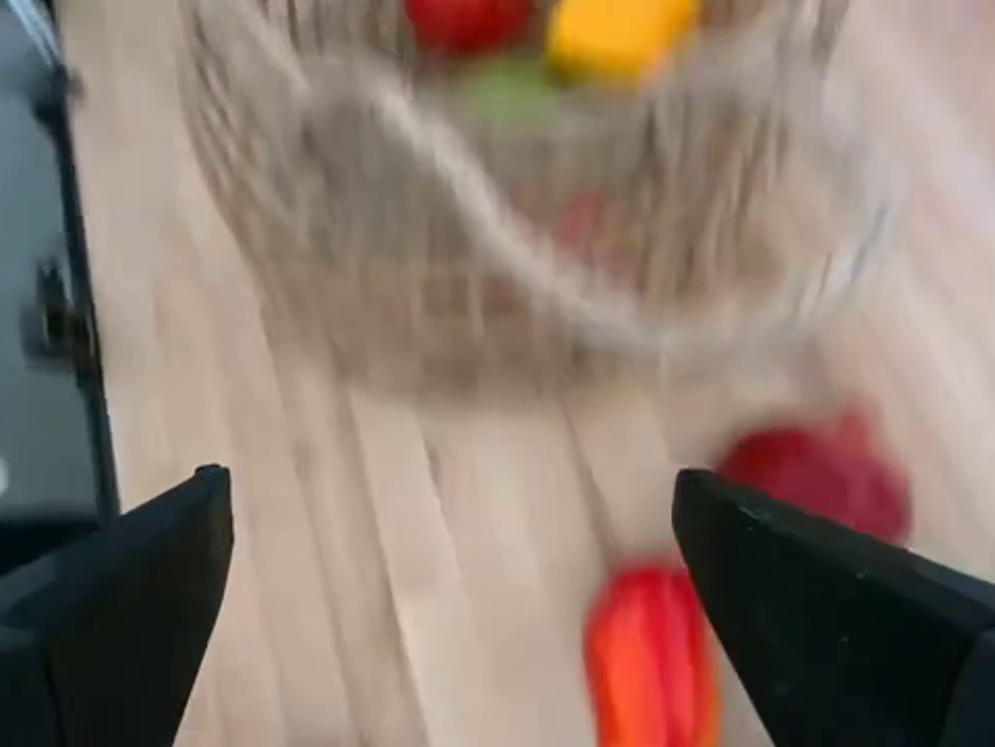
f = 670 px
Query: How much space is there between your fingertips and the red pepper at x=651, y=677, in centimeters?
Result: 26.0 cm.
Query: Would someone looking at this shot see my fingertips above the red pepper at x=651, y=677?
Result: Yes.
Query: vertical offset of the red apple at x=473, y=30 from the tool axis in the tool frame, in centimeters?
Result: Up: 11.2 cm.
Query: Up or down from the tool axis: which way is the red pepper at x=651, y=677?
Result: Down.
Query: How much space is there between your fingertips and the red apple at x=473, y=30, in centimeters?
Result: 38.5 cm.
